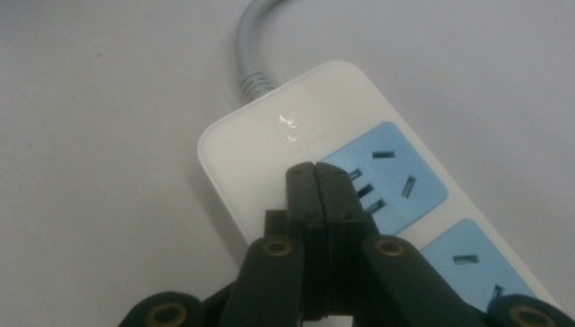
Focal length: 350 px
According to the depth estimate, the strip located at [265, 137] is 0.12 metres from the camera.
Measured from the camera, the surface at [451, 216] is 0.11 metres away.
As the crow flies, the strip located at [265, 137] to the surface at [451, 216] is 0.07 metres.
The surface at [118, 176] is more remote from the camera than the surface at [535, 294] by 0.04 metres.
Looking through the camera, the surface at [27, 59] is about 0.16 metres away.
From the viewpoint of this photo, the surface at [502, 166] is 0.15 metres away.
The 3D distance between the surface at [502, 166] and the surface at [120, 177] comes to 0.17 metres.
